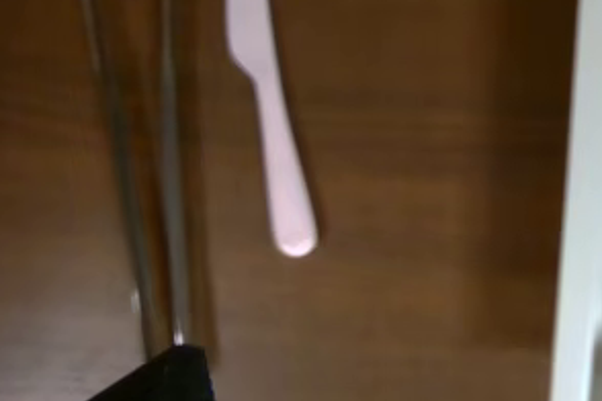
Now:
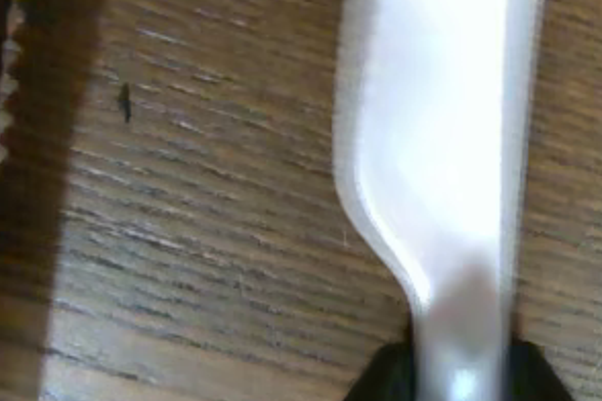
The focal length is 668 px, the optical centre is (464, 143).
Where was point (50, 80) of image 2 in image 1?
[188, 39]
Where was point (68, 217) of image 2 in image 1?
[200, 77]
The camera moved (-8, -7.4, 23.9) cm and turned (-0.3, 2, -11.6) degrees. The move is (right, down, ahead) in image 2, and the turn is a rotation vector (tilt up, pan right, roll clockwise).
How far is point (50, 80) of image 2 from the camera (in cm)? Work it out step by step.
Same point in image 1: (188, 39)
Lens distortion: small
With the camera's turn undone = (188, 39) rotated by (0.3, -2, 11.6) degrees = (188, -23)
Parallax in x = 188 - 50 = 138 px
Pixels from centre = 188 - 464 = -276 px
Depth = (focal length * move right - pixels from centre * move ahead) / parallax = (668 * (-8) - (-276) * 23.9) / 138 = (-5344 - (-6596.4)) / 138 = 1252.4 / 138 = 9.1 cm
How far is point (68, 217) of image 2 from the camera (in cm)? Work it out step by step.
Same point in image 1: (200, 77)
Lens distortion: small
With the camera's turn undone = (200, 77) rotated by (0.3, -2, 11.6) degrees = (192, 18)
Parallax in y = 18 - 217 = -199 px
Pixels from centre = 18 - 143 = -125 px
Depth = (focal length * move down - pixels from centre * move ahead) / parallax = (668 * (-7.4) - (-125) * 23.9) / (-199) = (-4943.2 - (-2987.5)) / (-199) = -1955.7 / (-199) = 9.8 cm
